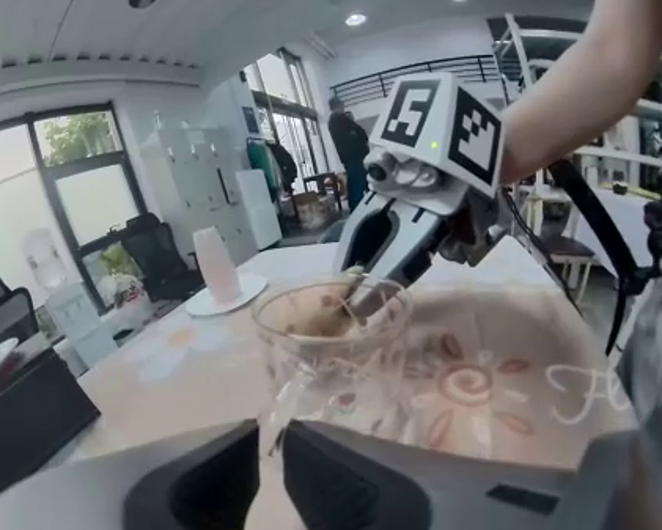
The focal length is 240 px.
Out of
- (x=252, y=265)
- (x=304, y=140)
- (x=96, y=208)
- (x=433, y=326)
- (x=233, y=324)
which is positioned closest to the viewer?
(x=433, y=326)

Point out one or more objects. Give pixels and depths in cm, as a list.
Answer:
- loofah scrubber (349,304): 19.4 cm

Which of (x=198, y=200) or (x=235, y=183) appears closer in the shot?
(x=198, y=200)

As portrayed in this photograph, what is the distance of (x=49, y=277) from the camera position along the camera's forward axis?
933mm

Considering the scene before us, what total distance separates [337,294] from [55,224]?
262.2 centimetres

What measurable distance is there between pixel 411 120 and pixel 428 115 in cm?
1.7

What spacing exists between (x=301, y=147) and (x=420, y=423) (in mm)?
4977

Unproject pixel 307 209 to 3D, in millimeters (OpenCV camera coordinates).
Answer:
(-308, -764, 3288)

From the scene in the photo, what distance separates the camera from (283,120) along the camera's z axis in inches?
160.56

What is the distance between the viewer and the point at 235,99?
2.978 metres

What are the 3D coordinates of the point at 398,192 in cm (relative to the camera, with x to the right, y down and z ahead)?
(5.7, -6.0, 20.2)

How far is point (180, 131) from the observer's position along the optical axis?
73.74 inches

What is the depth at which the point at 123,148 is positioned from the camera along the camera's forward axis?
1.824m

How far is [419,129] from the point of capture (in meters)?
0.158

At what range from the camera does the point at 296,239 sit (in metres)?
3.036

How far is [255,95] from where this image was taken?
137.97 inches

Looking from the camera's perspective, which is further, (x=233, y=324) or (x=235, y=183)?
(x=235, y=183)

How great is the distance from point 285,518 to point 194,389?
0.154 m
